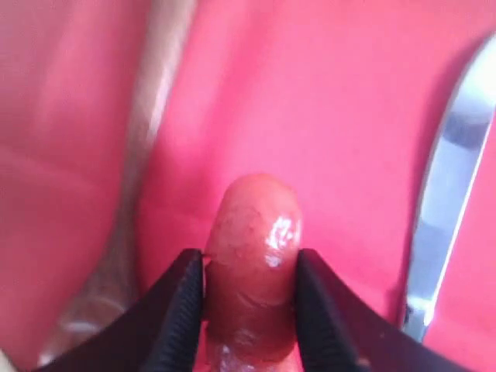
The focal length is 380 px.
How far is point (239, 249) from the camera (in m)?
0.104
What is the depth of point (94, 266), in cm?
15.6
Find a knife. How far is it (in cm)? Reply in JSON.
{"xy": [457, 150], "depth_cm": 14.5}
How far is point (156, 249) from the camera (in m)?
0.156
